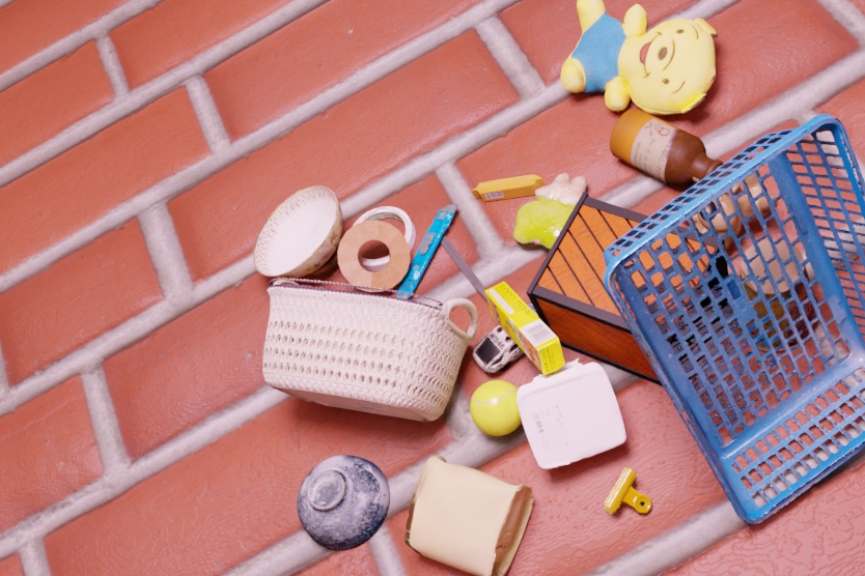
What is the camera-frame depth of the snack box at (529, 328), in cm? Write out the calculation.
Edges: (491, 285), (561, 369)
Actual size parallel to the image plane ≈ 12.6 cm
Size in the image = √((561 - 491)² + (369 - 285)²) = 109 px
Focal length ≈ 950 px
Distance = focal length × actual size / size in the image = 950 × 12.6 / 109 = 109.8 cm
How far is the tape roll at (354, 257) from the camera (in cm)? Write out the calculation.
Edges: (336, 256), (411, 256)
Actual size parallel to the image plane ≈ 9.7 cm
Size in the image = 411 - 336 = 75 px
Distance = focal length × actual size / size in the image = 950 × 9.7 / 75 = 122.9 cm
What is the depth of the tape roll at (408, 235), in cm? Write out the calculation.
Edges: (380, 206), (380, 268)
Actual size parallel to the image plane ≈ 8.6 cm
Size in the image = 268 - 206 = 62 px
Distance = focal length × actual size / size in the image = 950 × 8.6 / 62 = 131.8 cm
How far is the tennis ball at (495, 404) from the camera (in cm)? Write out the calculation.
Edges: (495, 379), (495, 437)
Actual size parallel to the image plane ≈ 6.8 cm
Size in the image = 437 - 379 = 58 px
Distance = focal length × actual size / size in the image = 950 × 6.8 / 58 = 111.4 cm
